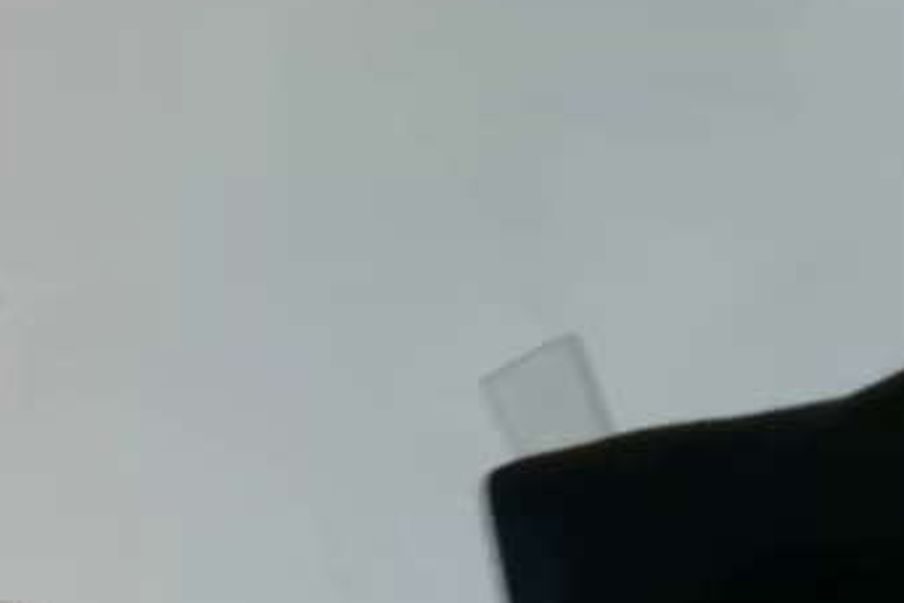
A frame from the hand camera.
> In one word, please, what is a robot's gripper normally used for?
Grasping
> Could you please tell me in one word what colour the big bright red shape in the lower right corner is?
Black
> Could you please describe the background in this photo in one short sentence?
The background is a plain, pale grey surface with no clear features.
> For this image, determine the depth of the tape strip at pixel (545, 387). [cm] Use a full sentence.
The tape strip at pixel (545, 387) is at a depth of 25.7 centimetres.
